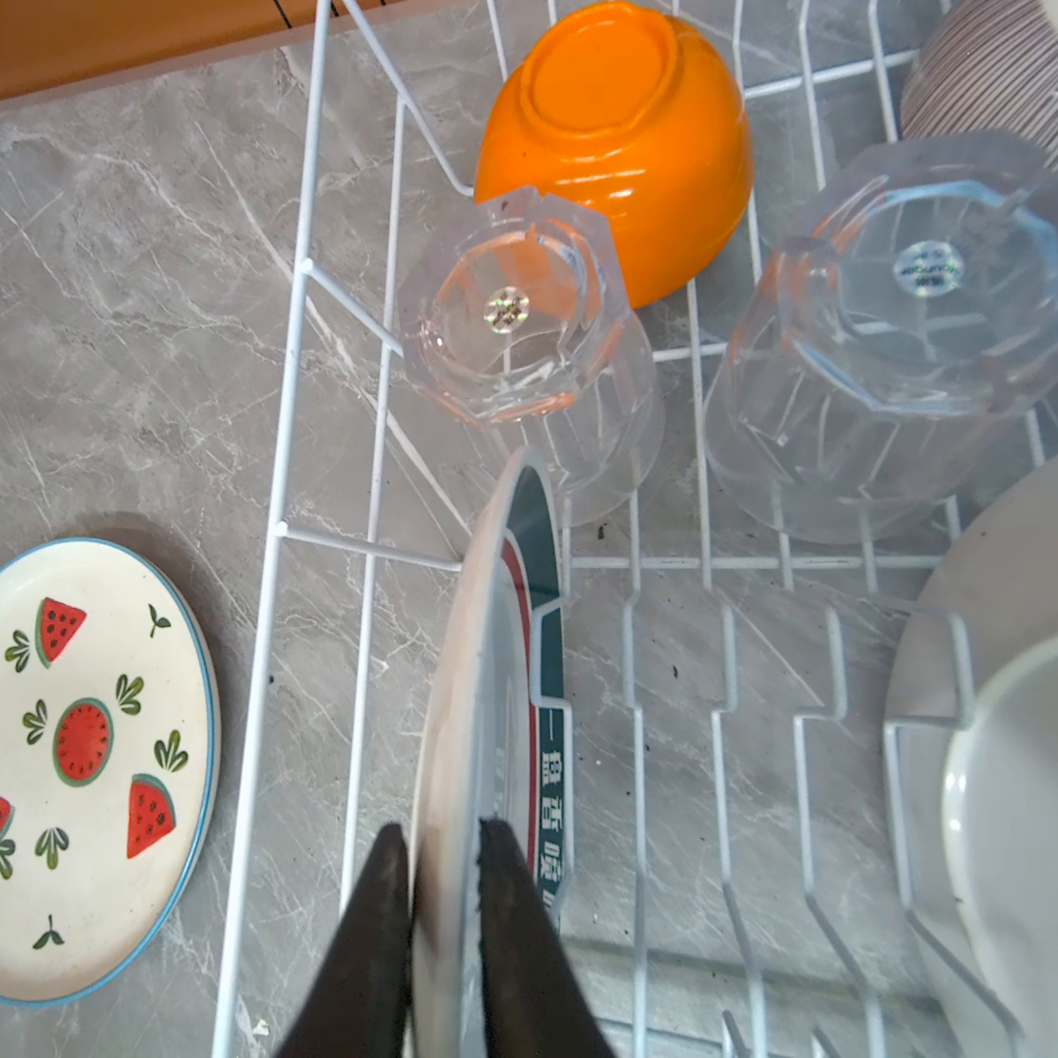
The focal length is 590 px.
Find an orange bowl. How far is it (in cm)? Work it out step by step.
Pixel: (618, 126)
Edges: (517, 69), (741, 218)
Span in pixels = sqrt((741 - 517)^2 + (218 - 69)^2) = 269 px
Real span ≈ 9.9 cm
Depth = focal length * real span / span in pixels = 590 * 9.9 / 269 = 21.7 cm
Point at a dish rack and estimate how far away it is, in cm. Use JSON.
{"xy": [789, 563], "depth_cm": 22.4}
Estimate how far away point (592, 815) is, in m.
0.23
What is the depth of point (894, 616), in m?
0.22
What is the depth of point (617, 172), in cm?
20.9
